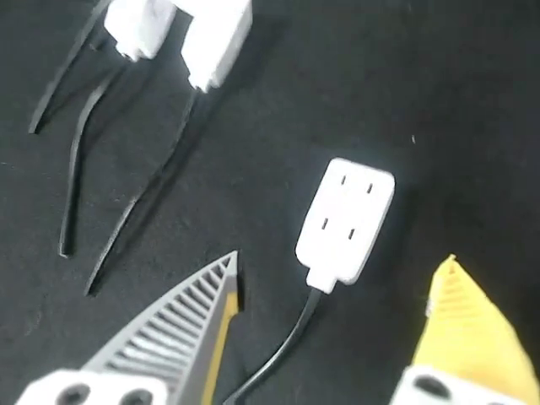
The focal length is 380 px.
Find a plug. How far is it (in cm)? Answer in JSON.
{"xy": [349, 207], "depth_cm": 15.1}
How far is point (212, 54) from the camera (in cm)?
19.6
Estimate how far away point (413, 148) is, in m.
0.175
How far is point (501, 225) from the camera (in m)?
0.160
